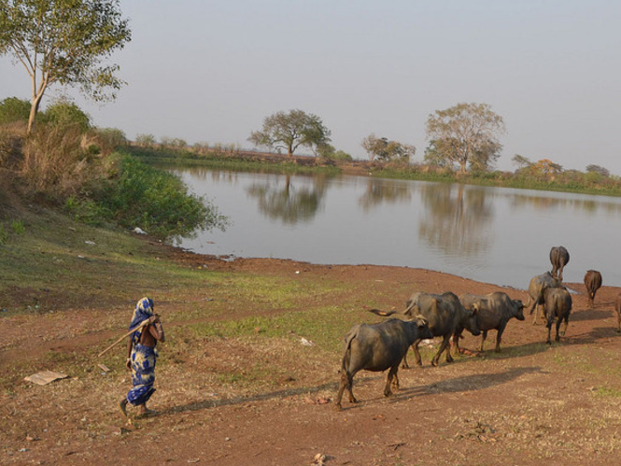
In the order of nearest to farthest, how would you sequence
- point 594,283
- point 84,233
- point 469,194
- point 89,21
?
1. point 594,283
2. point 84,233
3. point 89,21
4. point 469,194

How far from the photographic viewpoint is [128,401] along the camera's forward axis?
759cm

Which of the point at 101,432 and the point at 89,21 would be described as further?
the point at 89,21

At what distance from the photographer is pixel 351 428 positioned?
24.6 ft

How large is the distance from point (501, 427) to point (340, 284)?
9754mm

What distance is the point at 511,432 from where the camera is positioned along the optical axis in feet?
24.1

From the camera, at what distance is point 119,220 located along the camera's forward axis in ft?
81.9

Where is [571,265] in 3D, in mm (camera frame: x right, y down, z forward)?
(10615, 1330, 24514)

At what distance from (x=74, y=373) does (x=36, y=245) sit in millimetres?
8614

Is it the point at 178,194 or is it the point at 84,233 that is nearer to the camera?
the point at 84,233

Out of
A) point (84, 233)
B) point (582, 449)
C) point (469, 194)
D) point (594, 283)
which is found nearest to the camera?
point (582, 449)

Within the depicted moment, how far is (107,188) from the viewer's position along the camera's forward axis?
2623 cm

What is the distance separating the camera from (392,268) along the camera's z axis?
2039cm

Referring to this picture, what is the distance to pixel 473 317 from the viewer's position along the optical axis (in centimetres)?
1113

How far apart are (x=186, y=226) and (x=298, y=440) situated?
71.8ft

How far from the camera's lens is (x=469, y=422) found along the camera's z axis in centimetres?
771

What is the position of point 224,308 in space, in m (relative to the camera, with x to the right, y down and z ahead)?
(-1.71, 1.54, 13.01)

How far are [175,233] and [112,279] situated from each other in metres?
12.3

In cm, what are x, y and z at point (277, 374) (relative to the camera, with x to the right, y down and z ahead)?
(-47, 210, 944)

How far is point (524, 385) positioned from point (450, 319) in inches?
66.5

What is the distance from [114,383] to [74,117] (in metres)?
29.0

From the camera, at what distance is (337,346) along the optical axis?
1096 centimetres

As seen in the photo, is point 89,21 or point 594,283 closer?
point 594,283
